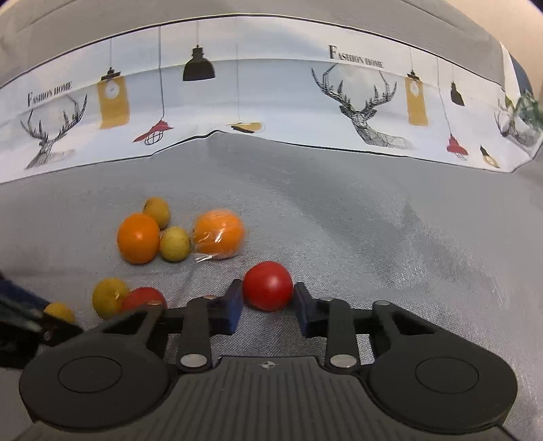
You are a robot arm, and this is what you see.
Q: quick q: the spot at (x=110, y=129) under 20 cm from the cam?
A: No.
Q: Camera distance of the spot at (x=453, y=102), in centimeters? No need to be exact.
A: About 44 cm.
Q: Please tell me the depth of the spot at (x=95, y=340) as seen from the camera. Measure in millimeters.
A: About 56 mm.
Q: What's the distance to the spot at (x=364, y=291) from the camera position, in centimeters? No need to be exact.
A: About 16 cm.
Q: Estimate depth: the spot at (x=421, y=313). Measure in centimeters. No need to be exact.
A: About 14 cm.
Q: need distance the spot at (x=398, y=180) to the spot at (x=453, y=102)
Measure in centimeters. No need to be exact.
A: About 40 cm.
